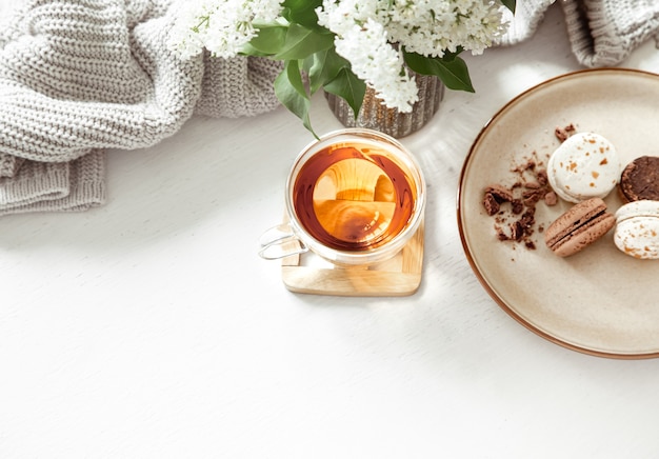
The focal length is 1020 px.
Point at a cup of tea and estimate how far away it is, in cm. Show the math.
Pixel: (350, 200)
Endpoints: (259, 253), (415, 162)
Size in pixels = sqrt((415 - 259)**2 + (253 - 162)**2) = 181 px
Actual size ~ 12.1 cm
Depth = focal length * actual size / size in pixels = 1020 * 12.1 / 181 = 68.2 cm
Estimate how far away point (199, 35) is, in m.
0.566
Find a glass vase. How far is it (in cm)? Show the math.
Pixel: (392, 116)
Endpoints: (337, 118), (440, 101)
Size in pixels = sqrt((440 - 337)**2 + (118 - 101)**2) = 104 px
Actual size ~ 7.1 cm
Depth = focal length * actual size / size in pixels = 1020 * 7.1 / 104 = 69.6 cm
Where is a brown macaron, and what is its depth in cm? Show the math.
Pixel: (579, 227)
Endpoints: (547, 246), (606, 211)
Size in pixels = sqrt((606 - 547)**2 + (246 - 211)**2) = 69 px
Actual size ~ 4.5 cm
Depth = focal length * actual size / size in pixels = 1020 * 4.5 / 69 = 66.5 cm
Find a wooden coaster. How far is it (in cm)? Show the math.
Pixel: (357, 276)
Endpoints: (282, 279), (421, 270)
Size in pixels = sqrt((421 - 282)**2 + (279 - 270)**2) = 139 px
Actual size ~ 9.4 cm
Depth = focal length * actual size / size in pixels = 1020 * 9.4 / 139 = 69.0 cm
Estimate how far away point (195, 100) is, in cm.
70.3
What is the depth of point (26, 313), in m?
0.706
